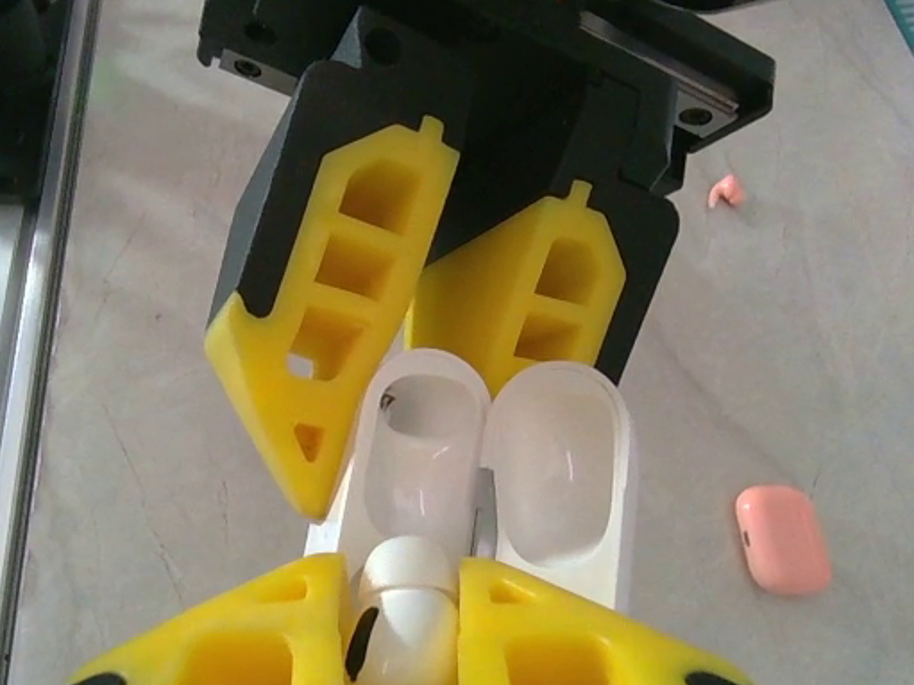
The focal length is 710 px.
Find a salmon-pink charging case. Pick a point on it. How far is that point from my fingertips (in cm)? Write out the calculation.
Where the fingertips would meet: at (401, 600), depth ≈ 9.3 cm
Salmon-pink charging case: at (782, 539), depth ≈ 38.8 cm
Ahead = object depth − fingertip depth = 38.8 − 9.3 = 29.5 cm
Right of the fingertips ≈ 21.7 cm
Down from the fingertips ≈ 7.8 cm
Straight-line distance = √(ahead² + right² + down²) = √(29.5² + 21.7² + 7.8²) = 37.4 cm
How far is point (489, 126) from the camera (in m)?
0.13
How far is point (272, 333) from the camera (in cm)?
10.1
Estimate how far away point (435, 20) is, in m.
0.11
